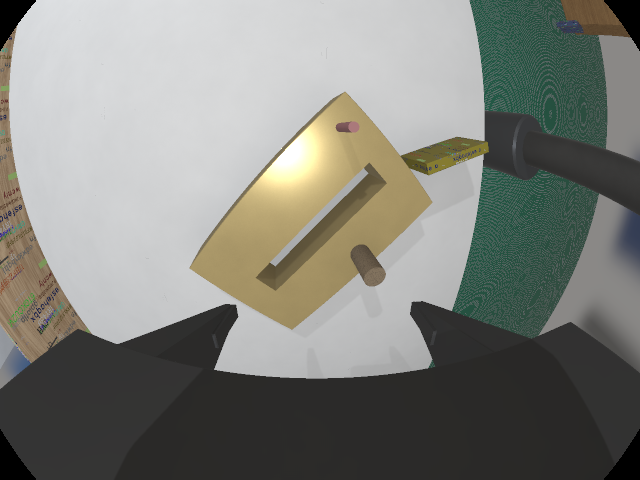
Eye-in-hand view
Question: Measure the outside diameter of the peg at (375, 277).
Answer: 1.7 centimetres.

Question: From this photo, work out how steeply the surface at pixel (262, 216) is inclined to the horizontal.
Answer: 0°.

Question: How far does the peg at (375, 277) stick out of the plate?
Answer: 3.4 centimetres.

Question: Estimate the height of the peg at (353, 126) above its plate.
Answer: 3.0 centimetres.

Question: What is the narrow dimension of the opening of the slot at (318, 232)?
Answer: 2.2 centimetres.

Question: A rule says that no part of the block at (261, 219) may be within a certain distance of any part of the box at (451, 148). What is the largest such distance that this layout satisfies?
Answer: 0.8 centimetres.

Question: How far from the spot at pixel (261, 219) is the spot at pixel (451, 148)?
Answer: 17.0 centimetres.

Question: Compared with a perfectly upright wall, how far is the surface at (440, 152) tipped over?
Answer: 1°.

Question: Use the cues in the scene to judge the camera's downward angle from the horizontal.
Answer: 62°.

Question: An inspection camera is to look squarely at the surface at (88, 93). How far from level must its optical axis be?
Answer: 90°.

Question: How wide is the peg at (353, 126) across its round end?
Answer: 0.6 centimetres.

